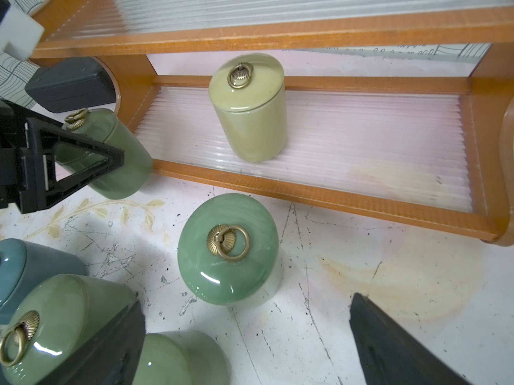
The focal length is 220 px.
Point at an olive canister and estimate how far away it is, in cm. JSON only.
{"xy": [247, 83], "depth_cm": 20.2}
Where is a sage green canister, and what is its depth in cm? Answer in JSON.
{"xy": [69, 306], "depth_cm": 17.3}
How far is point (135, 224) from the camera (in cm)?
29.5
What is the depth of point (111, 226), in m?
0.30
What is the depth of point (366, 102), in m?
0.29
